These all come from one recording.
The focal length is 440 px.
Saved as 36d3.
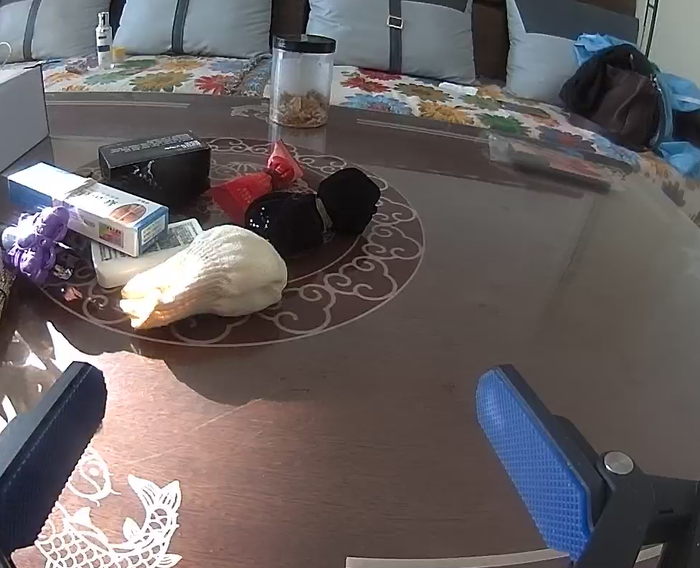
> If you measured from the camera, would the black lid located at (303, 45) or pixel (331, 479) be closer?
Pixel (331, 479).
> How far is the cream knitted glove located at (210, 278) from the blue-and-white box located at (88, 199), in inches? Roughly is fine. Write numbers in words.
Five inches.
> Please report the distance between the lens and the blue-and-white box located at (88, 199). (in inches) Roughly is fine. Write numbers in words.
Eleven inches.
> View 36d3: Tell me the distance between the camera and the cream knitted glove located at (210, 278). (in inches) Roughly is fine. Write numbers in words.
Ten inches.
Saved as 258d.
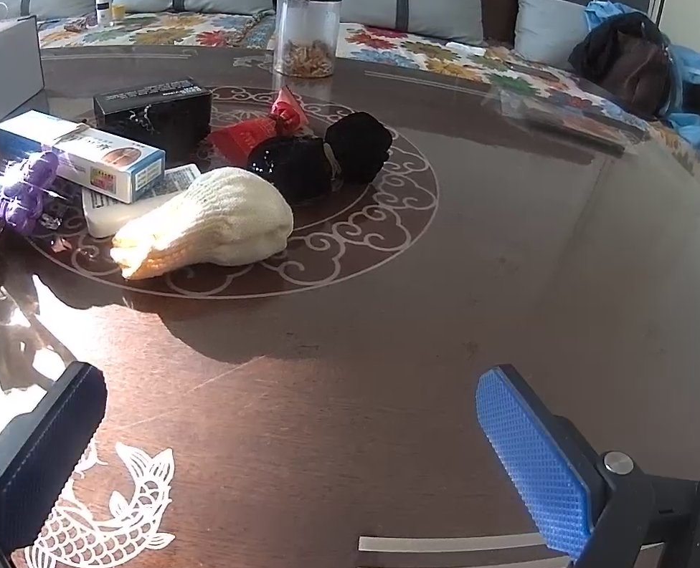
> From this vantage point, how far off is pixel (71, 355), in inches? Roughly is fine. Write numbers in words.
Seven inches.
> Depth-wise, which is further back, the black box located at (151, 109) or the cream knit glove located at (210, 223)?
The black box.
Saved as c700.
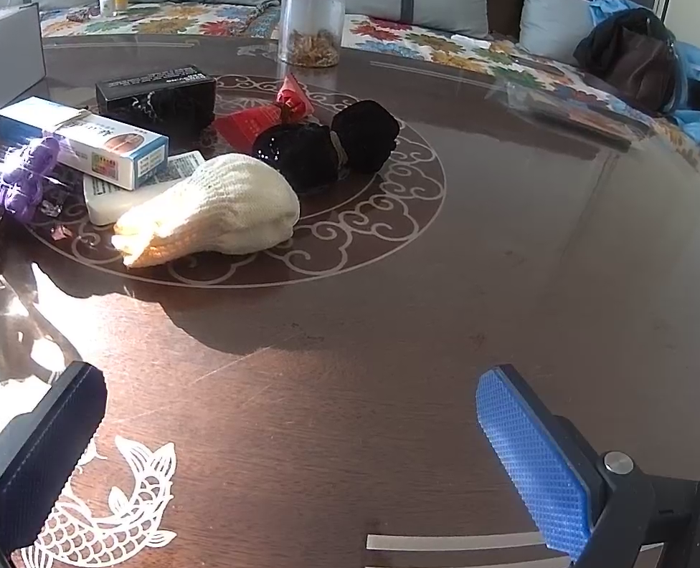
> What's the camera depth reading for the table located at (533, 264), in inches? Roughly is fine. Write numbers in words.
Eleven inches.
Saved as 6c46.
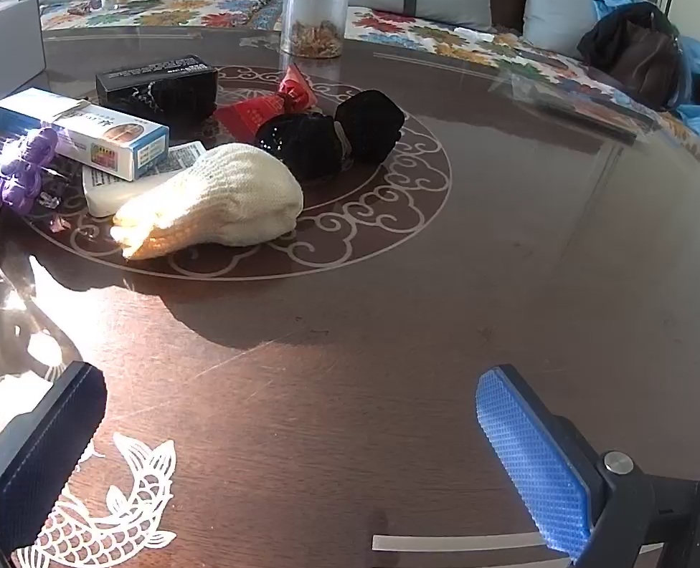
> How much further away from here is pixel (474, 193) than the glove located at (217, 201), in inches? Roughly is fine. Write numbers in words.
Four inches.
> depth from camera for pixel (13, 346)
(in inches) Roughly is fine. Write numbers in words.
Six inches.
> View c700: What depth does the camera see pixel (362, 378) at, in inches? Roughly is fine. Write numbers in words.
Eight inches.
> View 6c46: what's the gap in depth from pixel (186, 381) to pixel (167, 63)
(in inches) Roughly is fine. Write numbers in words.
Seven inches.
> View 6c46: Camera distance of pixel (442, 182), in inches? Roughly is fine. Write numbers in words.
Thirteen inches.
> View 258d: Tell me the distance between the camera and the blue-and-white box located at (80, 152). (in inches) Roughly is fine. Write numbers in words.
Nine inches.
